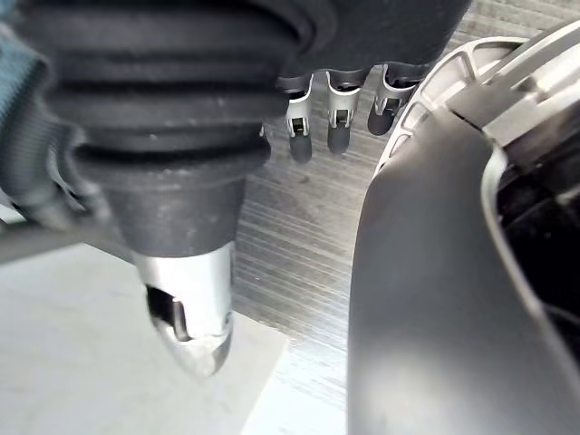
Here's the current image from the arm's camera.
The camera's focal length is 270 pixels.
I want to know how far the surface at (x=217, y=355) is from the camera. -> ~96 mm
So how far away from us is the surface at (x=449, y=150) in this picture? -> ~132 mm
Depth-wise, which is further back, the surface at (x=343, y=124) or the surface at (x=291, y=211)? -> the surface at (x=291, y=211)
Please determine whether the surface at (x=307, y=367) is closer to the camera than the surface at (x=371, y=369). -> no
